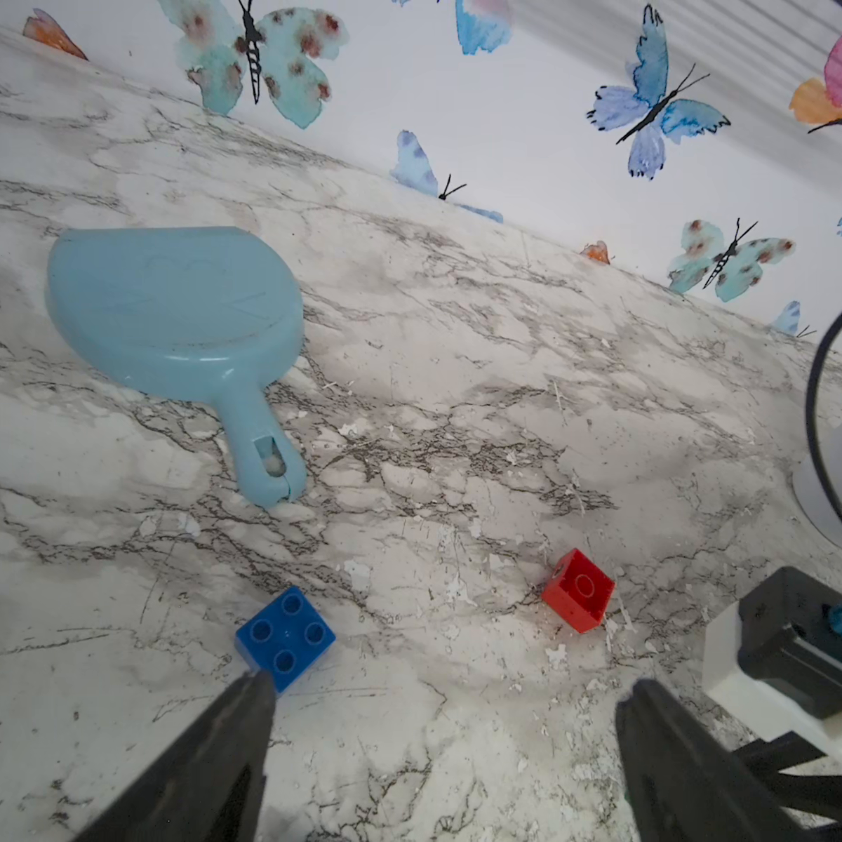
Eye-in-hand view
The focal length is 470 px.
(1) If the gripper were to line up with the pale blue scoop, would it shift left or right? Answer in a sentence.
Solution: It's left for the pale blue scoop.
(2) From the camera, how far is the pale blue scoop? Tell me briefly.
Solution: About 272 mm.
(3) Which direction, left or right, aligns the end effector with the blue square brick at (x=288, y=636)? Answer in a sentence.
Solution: The answer is left.
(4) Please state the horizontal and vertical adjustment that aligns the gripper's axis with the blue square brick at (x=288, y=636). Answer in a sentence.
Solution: It's 67 mm left and 82 mm down in the gripper's frame.
